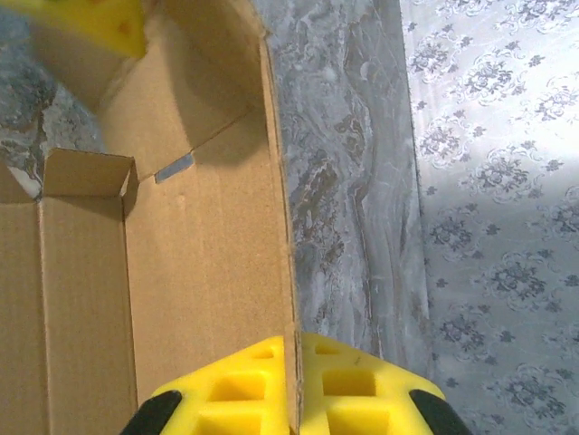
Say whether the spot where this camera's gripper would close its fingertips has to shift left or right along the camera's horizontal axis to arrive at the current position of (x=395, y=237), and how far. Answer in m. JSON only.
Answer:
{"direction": "right", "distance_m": 0.118}

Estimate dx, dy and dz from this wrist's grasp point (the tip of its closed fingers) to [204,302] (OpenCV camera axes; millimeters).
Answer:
(-36, -1, 50)

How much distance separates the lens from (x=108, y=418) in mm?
172

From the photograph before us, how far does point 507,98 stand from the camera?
39.4cm

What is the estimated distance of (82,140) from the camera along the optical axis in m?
0.192

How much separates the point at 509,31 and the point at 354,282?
336 millimetres

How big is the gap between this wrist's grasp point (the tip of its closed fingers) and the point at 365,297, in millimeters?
266

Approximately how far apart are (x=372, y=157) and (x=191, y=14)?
12.25 inches

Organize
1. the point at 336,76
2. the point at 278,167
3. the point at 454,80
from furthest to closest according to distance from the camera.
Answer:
the point at 454,80 → the point at 336,76 → the point at 278,167

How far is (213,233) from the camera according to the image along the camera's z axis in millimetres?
140

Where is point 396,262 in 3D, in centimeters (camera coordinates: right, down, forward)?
(11.9, 5.0, 39.5)

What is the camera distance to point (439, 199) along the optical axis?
1.447 ft

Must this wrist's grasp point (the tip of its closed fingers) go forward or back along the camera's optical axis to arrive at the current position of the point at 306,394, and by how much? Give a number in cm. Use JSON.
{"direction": "back", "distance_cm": 3.1}

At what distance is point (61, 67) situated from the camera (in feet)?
0.578

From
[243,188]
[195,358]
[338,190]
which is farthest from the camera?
[338,190]

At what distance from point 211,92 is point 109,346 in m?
0.134

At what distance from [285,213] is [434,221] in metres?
0.417

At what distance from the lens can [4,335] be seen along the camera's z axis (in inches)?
6.17

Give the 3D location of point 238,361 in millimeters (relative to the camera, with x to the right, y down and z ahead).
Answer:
(-11, 31, 76)

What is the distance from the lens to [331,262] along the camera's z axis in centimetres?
31.9

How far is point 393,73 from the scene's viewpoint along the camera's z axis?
458mm

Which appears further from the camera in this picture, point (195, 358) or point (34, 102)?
point (34, 102)

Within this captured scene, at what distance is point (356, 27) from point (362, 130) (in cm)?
12.8

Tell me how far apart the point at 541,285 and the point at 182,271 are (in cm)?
37.0

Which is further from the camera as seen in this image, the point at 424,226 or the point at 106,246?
the point at 424,226

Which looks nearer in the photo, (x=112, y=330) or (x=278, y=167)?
(x=278, y=167)

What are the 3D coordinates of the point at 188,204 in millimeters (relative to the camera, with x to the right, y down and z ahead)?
(-43, -6, 149)
